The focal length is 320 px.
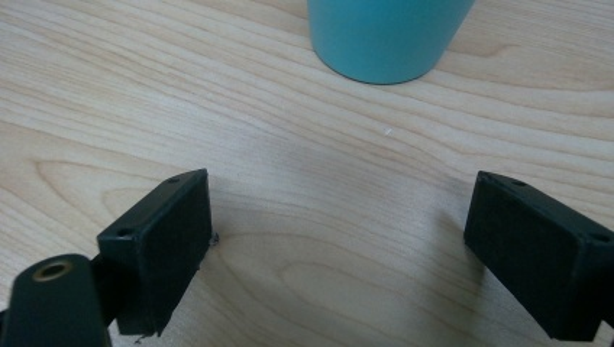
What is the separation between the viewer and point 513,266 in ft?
0.235

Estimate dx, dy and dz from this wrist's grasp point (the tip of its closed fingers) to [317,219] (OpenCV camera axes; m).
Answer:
(-0.005, 0.008, -0.009)

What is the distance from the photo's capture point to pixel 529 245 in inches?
2.65

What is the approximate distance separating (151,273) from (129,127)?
0.080 m

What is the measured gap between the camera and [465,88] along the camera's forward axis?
12.8 centimetres

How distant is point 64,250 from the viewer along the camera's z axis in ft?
0.323

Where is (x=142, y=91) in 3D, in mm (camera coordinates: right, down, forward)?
(-67, -34, 129)

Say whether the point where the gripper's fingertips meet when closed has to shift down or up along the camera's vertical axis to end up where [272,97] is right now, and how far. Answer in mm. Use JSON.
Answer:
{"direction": "up", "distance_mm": 37}

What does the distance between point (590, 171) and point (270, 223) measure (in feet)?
0.374

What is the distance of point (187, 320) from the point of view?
90 mm

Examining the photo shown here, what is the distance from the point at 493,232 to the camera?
78 millimetres

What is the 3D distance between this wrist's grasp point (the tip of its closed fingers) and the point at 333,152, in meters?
0.014

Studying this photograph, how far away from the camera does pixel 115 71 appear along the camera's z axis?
0.441ft

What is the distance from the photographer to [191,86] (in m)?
0.130

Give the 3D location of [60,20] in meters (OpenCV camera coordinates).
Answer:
(-0.118, -0.073, 0.150)

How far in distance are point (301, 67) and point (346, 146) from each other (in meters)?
0.044

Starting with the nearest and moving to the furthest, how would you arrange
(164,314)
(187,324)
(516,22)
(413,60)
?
(164,314) < (187,324) < (413,60) < (516,22)

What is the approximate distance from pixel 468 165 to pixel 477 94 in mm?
35

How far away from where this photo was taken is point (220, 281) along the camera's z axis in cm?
9.4

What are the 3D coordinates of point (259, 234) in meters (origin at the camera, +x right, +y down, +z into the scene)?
(-0.015, 0.020, 0.101)

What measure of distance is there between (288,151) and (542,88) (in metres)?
0.107

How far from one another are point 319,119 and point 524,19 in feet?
0.376

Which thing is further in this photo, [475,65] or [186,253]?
[475,65]

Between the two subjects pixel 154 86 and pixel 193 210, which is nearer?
pixel 193 210

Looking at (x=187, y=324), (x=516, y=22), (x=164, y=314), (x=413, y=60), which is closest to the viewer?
(x=164, y=314)

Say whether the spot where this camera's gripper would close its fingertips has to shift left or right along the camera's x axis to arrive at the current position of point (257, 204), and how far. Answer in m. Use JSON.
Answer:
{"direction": "left", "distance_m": 0.025}

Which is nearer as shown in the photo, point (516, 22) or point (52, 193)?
point (52, 193)
